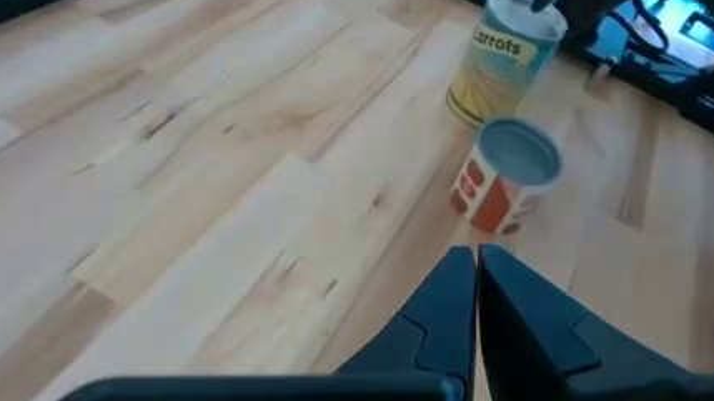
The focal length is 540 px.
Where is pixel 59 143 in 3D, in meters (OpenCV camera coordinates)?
(-0.184, -0.036, 0.358)

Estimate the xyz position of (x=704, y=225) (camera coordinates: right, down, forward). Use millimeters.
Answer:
(302, 23, 435)

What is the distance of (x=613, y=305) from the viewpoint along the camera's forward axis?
362mm

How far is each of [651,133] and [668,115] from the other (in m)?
0.05

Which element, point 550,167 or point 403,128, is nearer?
point 550,167

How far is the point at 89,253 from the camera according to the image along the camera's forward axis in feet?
1.04

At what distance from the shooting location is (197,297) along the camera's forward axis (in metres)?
0.31

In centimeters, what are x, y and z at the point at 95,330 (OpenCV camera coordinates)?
(-13.0, 6.5, 29.1)

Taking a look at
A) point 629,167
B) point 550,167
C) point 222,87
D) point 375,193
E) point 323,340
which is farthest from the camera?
point 629,167

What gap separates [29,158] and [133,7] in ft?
0.57

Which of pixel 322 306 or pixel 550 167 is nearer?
pixel 322 306

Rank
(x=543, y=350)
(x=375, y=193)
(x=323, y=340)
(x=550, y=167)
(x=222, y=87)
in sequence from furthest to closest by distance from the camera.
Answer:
(x=222, y=87) → (x=375, y=193) → (x=550, y=167) → (x=323, y=340) → (x=543, y=350)

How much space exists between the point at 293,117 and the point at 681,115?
41.3 cm

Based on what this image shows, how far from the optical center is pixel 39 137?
35.7cm

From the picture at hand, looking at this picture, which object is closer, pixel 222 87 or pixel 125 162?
pixel 125 162

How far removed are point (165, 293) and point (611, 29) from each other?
1.717 ft

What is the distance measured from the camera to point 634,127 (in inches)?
19.77

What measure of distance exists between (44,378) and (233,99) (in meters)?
0.22

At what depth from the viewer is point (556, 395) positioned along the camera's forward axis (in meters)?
0.06

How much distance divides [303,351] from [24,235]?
0.538ft

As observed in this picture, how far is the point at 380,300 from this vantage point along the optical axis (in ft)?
1.09

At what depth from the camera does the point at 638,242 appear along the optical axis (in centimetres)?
40.5

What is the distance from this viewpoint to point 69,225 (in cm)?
32.4
